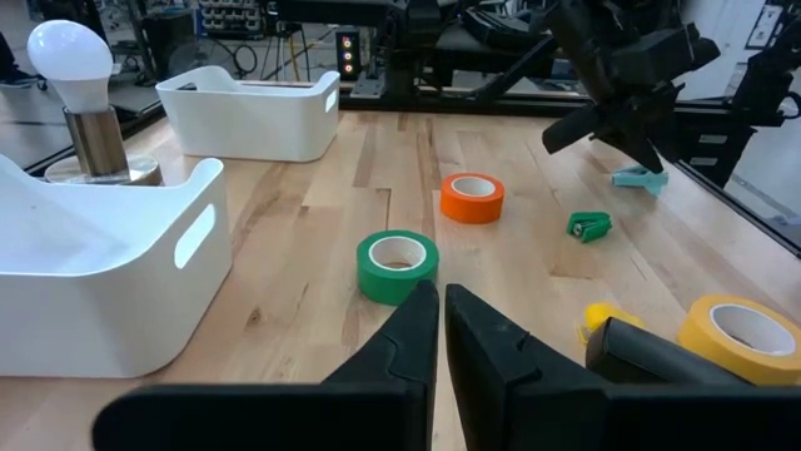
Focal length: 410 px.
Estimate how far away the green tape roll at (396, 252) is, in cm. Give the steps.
True size ≈ 5.6 cm
Edges: (357, 268), (436, 268)
Size in the image = 436 - 357 = 79 px
Depth = focal length × true size / size in the image = 410 × 5.6 / 79 = 29.1 cm
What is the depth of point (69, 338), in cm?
20.5
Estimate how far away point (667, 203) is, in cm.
43.8
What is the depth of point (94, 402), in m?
0.215
